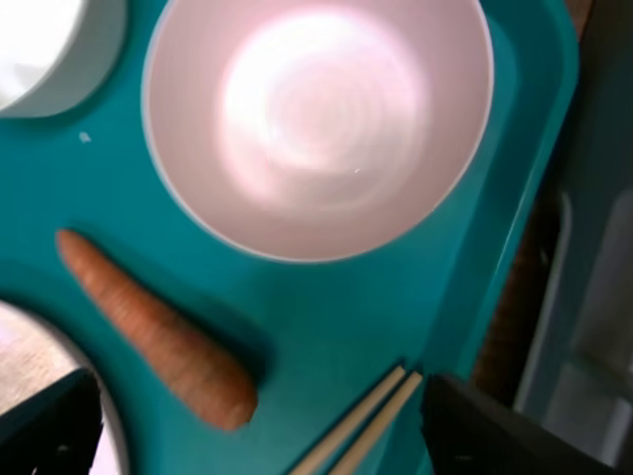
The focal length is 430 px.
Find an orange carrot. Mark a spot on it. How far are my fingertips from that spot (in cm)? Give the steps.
Where the fingertips would meet: at (260, 392), depth ≈ 9.5 cm
Orange carrot: at (202, 374), depth ≈ 18.4 cm
Forward = object depth - fingertip depth = 18.4 - 9.5 = 8.9 cm
Right of the fingertips ≈ -2.5 cm
Down from the fingertips ≈ 2.5 cm
Distance = √(forward² + right² + down²) = √(8.9² + (-2.5)² + 2.5²) = 9.6 cm
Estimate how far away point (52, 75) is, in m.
0.178
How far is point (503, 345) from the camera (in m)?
0.179
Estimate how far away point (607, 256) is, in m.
0.121
